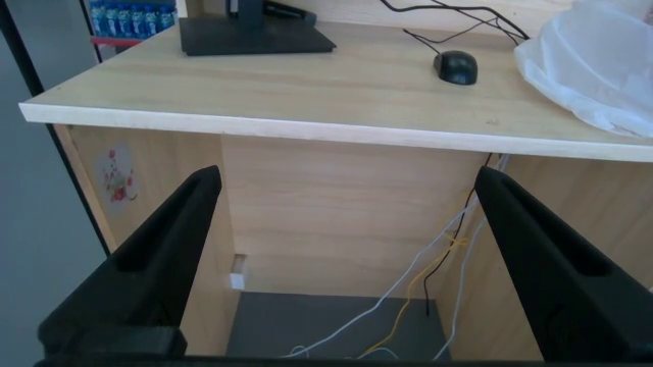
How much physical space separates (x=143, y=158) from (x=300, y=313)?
831 mm

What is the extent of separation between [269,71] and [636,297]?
1.374 ft

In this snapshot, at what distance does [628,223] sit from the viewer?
0.520 m

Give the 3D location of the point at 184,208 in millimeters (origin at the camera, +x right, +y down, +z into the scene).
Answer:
(-43, 6, 103)

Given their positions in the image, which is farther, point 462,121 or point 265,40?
point 265,40

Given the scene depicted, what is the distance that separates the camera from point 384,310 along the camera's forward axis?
3.810ft

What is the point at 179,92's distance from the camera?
1.185 feet

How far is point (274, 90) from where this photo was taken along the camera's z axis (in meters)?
0.381

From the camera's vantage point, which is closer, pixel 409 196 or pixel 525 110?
pixel 525 110

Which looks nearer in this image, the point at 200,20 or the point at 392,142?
the point at 392,142

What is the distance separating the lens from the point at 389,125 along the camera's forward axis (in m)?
0.332

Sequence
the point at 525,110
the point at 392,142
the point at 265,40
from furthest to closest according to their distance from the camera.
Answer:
1. the point at 265,40
2. the point at 525,110
3. the point at 392,142

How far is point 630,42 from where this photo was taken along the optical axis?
33.3 centimetres

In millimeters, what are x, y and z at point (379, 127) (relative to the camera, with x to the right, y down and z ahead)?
(54, -60, 328)

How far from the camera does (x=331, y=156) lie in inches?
33.28

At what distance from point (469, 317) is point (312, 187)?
600 millimetres

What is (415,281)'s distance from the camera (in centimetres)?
114.7

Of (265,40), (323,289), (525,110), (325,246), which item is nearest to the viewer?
(525,110)

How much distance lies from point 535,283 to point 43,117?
0.418m

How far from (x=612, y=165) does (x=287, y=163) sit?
652 millimetres

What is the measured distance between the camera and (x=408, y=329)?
1122 mm

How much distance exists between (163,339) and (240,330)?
116.2 centimetres

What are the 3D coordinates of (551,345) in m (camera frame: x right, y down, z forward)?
(0.059, 0.041, 0.086)
